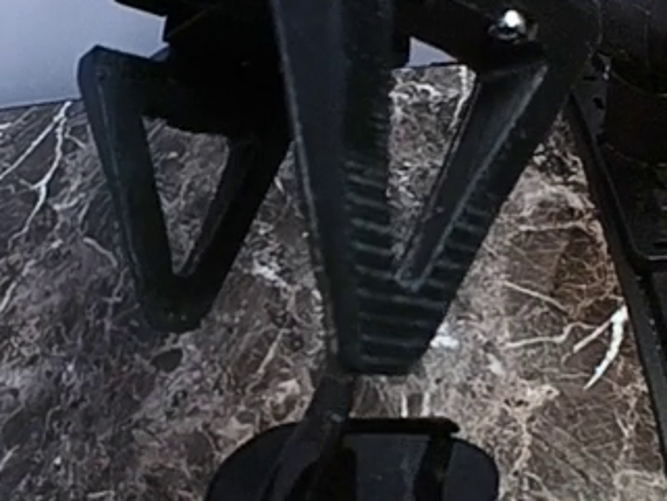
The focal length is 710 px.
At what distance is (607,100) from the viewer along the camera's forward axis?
0.416m

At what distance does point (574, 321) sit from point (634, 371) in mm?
43

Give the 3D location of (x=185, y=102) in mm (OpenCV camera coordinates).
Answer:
(-40, -40, 187)

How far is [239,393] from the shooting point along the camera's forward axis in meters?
0.345

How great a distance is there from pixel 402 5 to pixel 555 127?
0.396 metres

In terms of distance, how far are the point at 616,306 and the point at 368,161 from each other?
0.290 m

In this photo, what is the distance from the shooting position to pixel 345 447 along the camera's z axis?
121mm

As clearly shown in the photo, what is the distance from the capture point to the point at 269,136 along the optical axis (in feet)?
0.664

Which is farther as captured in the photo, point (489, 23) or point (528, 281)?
point (528, 281)

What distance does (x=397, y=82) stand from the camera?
54.5 centimetres

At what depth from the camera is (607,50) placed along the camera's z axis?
37.0 centimetres

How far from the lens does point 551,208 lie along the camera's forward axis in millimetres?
417

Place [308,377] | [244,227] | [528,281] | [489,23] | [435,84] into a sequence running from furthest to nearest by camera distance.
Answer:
[435,84], [528,281], [308,377], [244,227], [489,23]

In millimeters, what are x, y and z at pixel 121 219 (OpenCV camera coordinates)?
(-55, -8, 181)

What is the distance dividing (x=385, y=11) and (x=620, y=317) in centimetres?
29.4

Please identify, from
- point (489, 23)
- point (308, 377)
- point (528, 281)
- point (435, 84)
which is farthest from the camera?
point (435, 84)

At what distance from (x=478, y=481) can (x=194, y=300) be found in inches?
3.76

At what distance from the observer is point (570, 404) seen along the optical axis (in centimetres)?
31.7

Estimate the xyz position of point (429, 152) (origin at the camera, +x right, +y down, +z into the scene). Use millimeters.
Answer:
(64, -64, 472)

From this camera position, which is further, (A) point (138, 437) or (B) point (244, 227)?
(A) point (138, 437)

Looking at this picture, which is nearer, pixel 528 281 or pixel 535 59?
pixel 535 59

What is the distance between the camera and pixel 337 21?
0.099m

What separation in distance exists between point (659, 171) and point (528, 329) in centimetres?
14.1
